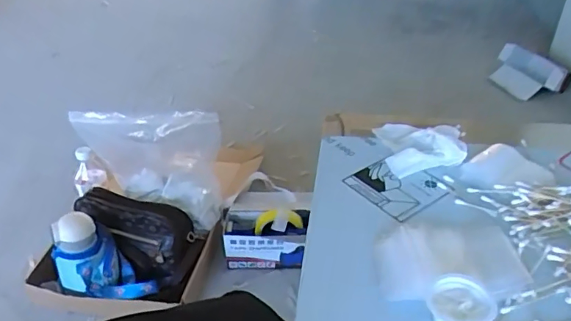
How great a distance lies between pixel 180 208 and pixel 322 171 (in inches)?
20.92

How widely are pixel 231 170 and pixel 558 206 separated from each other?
3.077 feet

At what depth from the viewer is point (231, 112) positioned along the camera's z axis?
5.356ft

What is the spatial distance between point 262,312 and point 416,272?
0.142 metres

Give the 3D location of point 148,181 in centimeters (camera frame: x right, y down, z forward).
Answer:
(-30.2, 4.7, 108.7)

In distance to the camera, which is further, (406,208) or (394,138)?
(394,138)

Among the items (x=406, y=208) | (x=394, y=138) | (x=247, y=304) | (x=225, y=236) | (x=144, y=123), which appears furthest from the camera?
(x=225, y=236)

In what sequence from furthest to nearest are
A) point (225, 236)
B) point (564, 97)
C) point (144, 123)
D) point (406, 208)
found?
point (564, 97) > point (225, 236) > point (144, 123) > point (406, 208)

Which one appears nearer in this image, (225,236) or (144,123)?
(144,123)

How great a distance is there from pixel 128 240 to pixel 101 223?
0.222 feet

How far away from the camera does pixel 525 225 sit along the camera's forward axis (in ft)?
1.595

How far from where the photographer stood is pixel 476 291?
403 mm

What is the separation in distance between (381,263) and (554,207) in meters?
0.201

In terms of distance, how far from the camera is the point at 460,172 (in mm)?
559

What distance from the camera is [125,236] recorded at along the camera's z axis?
98.9cm

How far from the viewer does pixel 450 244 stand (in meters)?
0.467

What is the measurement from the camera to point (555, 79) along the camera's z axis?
150.6cm

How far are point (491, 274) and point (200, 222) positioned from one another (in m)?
0.709

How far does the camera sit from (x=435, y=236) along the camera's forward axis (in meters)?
0.478

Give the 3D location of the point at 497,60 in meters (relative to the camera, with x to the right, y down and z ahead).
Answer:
(0.746, -0.352, 1.704)

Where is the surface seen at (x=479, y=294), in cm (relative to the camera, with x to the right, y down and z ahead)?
(16.1, 11.1, 40.1)

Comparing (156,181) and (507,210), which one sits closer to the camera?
(507,210)

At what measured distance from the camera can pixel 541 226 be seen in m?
0.486
